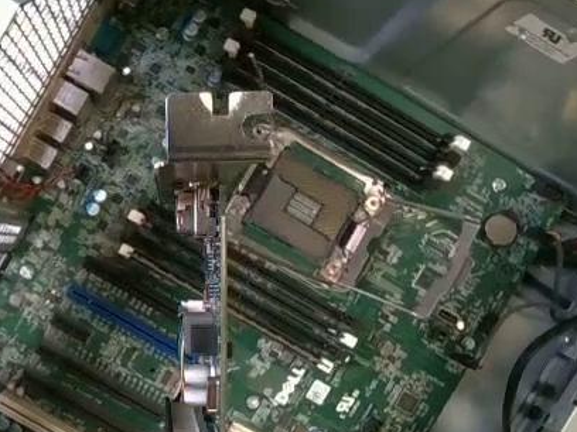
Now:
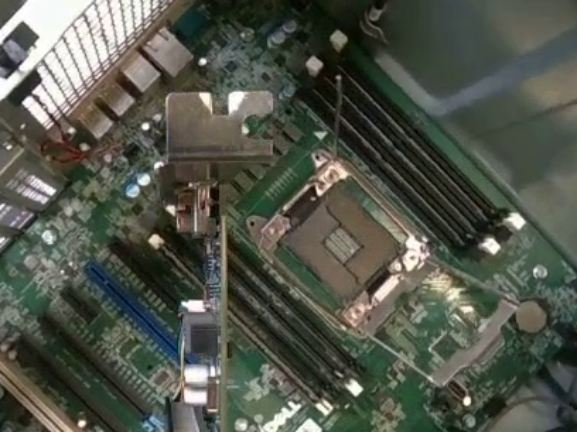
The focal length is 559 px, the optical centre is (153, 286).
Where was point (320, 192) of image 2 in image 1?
[270, 164]
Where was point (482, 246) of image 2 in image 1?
[436, 175]
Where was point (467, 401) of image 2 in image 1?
[460, 325]
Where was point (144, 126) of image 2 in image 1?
[88, 145]
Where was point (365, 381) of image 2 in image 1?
[359, 331]
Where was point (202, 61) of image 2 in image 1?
[126, 70]
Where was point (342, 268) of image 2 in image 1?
[310, 230]
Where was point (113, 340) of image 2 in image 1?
[112, 353]
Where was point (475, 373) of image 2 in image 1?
[463, 296]
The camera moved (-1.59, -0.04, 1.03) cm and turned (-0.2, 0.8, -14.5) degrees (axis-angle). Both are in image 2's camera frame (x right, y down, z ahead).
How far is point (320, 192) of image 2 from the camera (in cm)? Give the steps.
Match in image 1: (270, 164)
Lens distortion: small
Without the rotation = (270, 164) rotated by (0.2, -0.8, 14.5) degrees = (289, 194)
Parallax in x = 289 - 320 = -31 px
Pixels from centre = 289 - 153 = 136 px
Depth = (focal length * move right - pixels from centre * move ahead) / parallax = (559 * (-1.59) - 136 * 1.03) / (-31) = (-888.81 - 140.08) / (-31) = -1028.89 / (-31) = 33.2 cm
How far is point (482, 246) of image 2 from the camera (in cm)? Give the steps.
Match in image 1: (436, 175)
Lens distortion: small
Without the rotation = (436, 175) rotated by (0.2, -0.8, 14.5) degrees = (445, 247)
Parallax in x = 445 - 482 = -37 px
Pixels from centre = 445 - 153 = 292 px
Depth = (focal length * move right - pixels from centre * move ahead) / parallax = (559 * (-1.59) - 292 * 1.03) / (-37) = (-888.81 - 300.76) / (-37) = -1189.57 / (-37) = 32.2 cm
